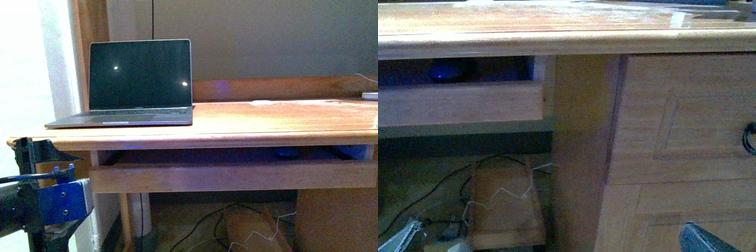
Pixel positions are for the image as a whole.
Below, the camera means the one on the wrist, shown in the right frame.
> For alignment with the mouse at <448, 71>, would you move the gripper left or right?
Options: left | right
left
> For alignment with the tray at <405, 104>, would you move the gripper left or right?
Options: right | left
left
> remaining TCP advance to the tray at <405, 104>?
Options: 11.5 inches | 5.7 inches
11.5 inches
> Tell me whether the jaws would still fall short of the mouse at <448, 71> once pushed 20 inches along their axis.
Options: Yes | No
No
